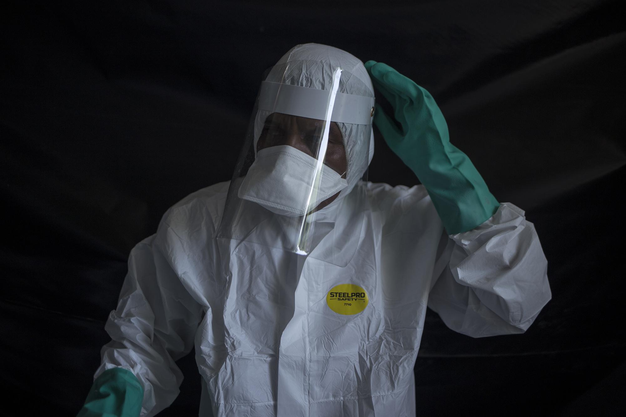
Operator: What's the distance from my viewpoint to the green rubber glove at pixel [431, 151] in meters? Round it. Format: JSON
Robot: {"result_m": 0.97}
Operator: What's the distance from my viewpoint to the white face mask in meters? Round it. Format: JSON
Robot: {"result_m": 0.90}
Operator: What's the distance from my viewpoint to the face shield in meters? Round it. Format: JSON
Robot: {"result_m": 0.91}
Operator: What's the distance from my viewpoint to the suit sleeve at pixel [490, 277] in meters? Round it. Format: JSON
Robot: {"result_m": 0.93}
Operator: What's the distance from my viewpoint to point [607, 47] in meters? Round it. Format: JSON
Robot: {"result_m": 1.14}
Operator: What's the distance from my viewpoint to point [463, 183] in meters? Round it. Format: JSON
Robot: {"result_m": 0.95}
